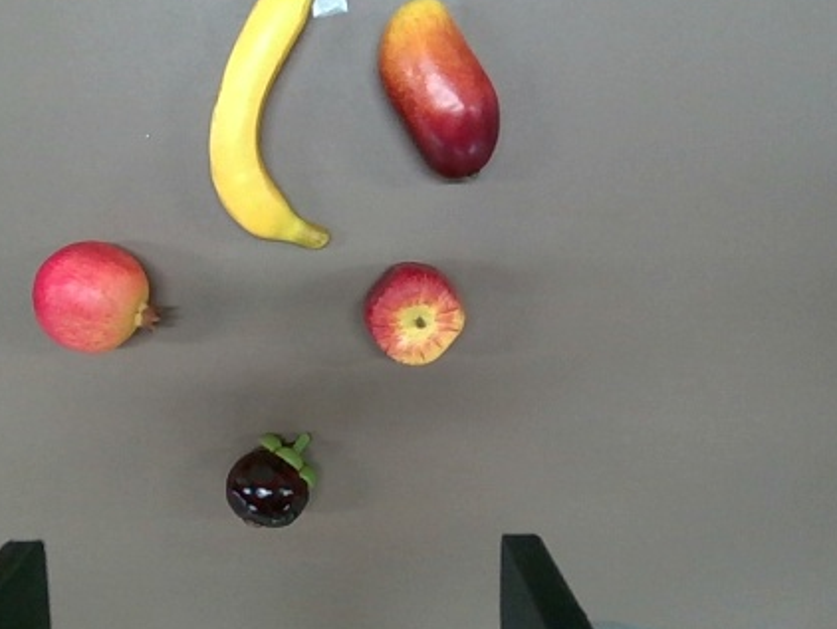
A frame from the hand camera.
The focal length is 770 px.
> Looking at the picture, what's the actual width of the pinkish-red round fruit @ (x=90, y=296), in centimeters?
About 7.7 cm across.
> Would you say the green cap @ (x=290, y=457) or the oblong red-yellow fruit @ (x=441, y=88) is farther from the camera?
The green cap is the more distant one.
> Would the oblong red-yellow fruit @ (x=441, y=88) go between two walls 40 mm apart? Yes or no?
No
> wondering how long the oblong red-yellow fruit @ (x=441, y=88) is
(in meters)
It's about 0.115 m long.
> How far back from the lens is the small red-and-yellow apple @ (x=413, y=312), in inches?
That's 20.2 in.
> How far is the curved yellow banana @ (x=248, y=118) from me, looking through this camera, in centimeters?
That's 51.5 cm.
